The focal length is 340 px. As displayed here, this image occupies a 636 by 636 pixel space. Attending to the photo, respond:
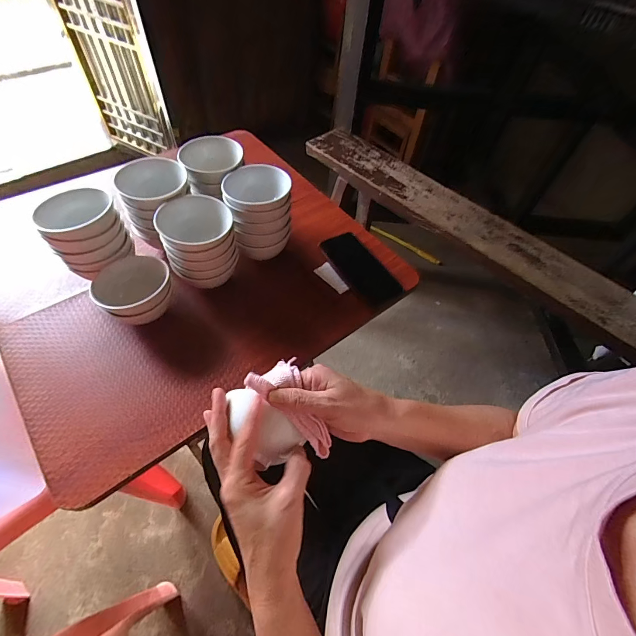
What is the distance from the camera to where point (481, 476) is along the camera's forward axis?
11.10 inches

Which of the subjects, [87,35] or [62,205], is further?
[87,35]

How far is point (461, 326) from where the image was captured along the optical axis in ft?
3.992

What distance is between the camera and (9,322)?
481 millimetres

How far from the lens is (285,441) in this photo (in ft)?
1.087

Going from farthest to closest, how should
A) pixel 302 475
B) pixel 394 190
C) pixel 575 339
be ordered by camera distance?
1. pixel 575 339
2. pixel 394 190
3. pixel 302 475

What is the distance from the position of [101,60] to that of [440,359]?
5.097 feet

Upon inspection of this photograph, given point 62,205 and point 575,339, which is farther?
point 575,339

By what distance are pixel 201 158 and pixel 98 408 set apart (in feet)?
1.290

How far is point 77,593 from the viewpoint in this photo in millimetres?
736

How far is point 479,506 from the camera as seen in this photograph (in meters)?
0.257

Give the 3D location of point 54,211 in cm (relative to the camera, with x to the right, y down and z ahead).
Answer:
(-34.6, -14.1, 44.7)

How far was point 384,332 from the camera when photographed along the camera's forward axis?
45.01 inches

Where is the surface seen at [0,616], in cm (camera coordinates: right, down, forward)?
(-65.5, 61.5, 70.0)

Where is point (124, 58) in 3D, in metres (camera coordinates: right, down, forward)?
(-0.638, -0.853, 1.117)

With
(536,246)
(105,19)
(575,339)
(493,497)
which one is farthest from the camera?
(105,19)

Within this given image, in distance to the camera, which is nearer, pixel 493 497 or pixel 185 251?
pixel 493 497

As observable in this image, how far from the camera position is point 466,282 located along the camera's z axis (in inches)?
50.85

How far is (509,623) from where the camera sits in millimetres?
170

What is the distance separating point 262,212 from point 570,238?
1.161 meters

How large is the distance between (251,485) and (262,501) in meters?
0.016

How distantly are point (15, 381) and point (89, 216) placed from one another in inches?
9.16

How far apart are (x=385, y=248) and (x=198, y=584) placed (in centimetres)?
82.8
